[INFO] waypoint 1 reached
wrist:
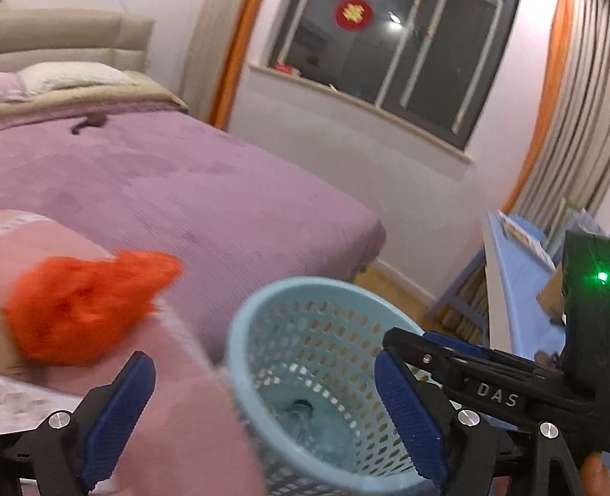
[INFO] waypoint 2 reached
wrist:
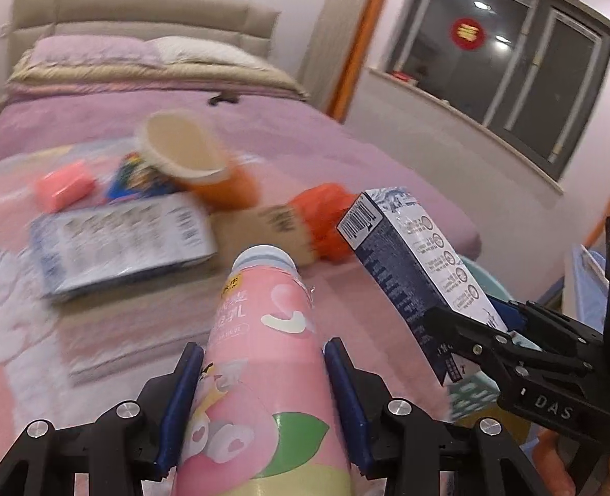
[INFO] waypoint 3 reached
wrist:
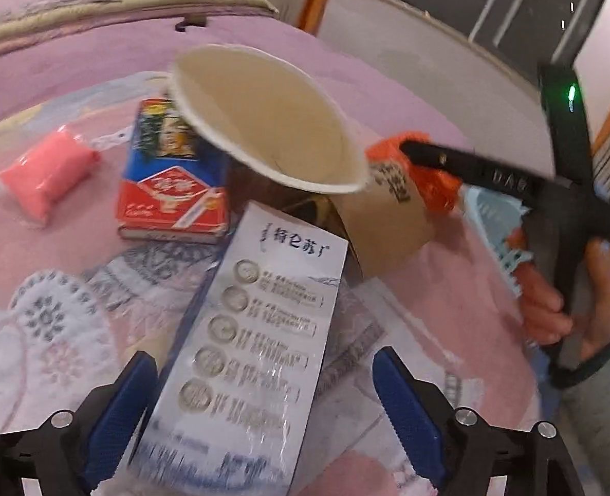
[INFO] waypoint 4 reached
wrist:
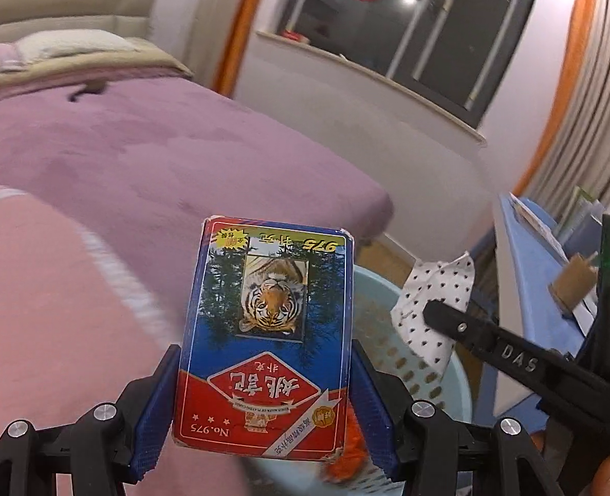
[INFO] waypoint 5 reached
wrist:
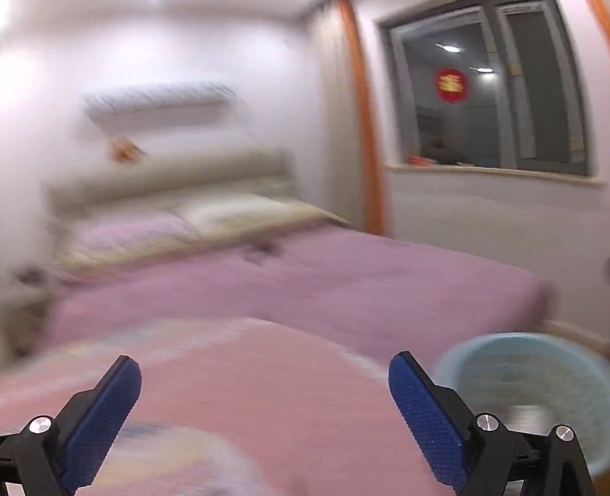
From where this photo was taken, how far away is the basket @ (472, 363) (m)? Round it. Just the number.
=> 0.37
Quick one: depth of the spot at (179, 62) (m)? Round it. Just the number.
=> 2.07
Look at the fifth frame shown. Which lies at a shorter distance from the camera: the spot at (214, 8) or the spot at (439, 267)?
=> spot at (439, 267)
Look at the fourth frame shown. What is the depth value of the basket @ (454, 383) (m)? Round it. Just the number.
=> 0.30
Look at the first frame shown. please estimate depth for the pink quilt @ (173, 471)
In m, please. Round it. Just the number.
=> 0.14
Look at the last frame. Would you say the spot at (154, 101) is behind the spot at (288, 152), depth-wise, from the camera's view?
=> no
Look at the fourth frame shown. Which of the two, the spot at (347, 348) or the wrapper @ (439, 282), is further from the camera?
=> wrapper @ (439, 282)
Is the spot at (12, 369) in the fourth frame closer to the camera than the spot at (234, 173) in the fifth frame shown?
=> yes
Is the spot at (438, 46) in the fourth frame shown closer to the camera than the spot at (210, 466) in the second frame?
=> no
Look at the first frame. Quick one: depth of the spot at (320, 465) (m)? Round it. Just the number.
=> 0.19
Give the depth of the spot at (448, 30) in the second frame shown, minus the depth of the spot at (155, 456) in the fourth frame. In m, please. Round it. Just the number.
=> 1.66
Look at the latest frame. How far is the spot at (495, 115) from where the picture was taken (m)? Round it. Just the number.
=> 1.67
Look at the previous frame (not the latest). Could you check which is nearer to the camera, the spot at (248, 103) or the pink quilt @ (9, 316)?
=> pink quilt @ (9, 316)
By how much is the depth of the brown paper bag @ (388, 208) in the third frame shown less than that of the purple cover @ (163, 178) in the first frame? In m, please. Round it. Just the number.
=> 0.69
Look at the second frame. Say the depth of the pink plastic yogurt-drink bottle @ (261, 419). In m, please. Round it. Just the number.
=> 0.07
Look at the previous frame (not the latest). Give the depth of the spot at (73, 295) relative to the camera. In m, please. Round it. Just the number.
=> 0.17
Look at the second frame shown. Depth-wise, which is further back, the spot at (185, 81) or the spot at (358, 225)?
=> spot at (185, 81)
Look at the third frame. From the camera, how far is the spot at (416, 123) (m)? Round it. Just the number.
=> 1.00
